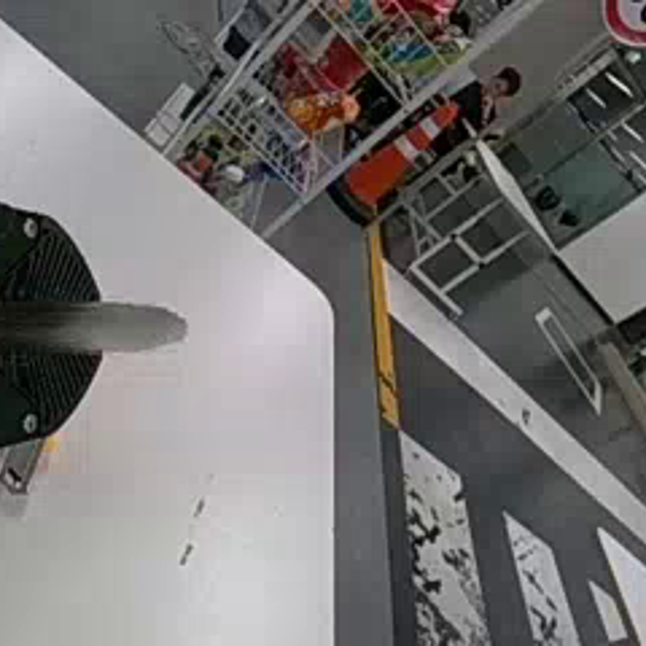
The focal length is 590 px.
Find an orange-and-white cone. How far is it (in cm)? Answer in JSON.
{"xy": [375, 176], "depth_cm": 320.5}
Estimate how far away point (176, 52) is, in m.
2.924
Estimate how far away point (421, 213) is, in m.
4.091
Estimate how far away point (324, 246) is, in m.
2.854
